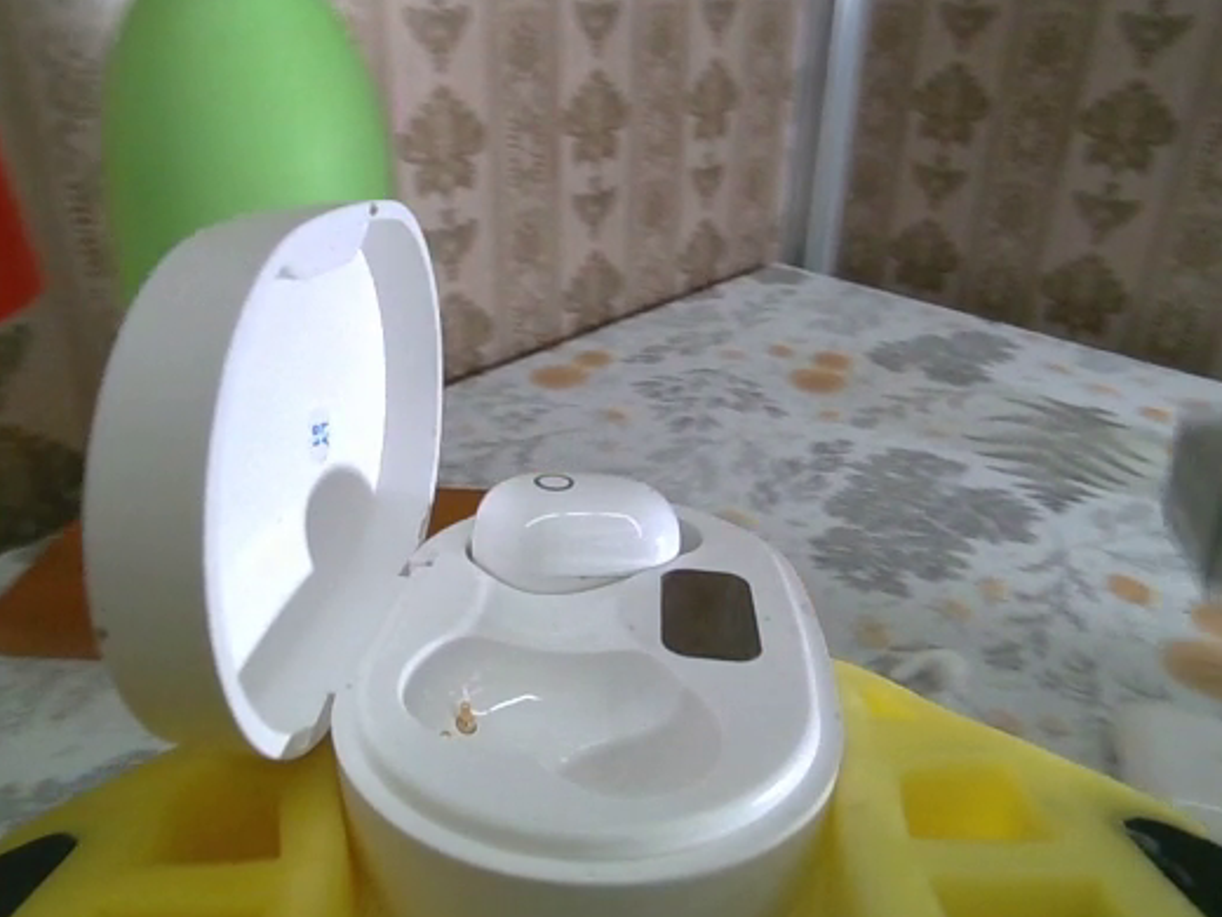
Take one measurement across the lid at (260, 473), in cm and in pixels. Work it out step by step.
Physical size ~ 3.7 cm
Edge pixels: (214, 736), (307, 211)
Size in the image = sqrt((307 - 214)**2 + (736 - 211)**2) = 533 px
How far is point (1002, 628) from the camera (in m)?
0.411
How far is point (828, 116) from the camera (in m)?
0.850
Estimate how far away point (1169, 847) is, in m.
0.058
